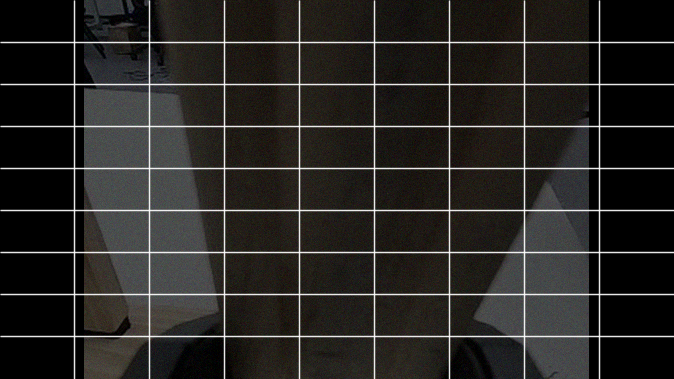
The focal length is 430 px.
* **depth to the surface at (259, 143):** 6 cm.
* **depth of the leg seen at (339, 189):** 6 cm.
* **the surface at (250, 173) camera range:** 6 cm.
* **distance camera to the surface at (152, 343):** 7 cm.
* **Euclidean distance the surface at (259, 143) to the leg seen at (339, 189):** 1 cm.
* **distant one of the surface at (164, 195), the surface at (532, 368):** The surface at (164, 195).
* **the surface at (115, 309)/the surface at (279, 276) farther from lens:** The surface at (115, 309).
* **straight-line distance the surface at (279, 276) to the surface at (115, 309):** 21 cm.
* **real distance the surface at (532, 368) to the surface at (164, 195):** 41 cm.
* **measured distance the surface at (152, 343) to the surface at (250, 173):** 4 cm.
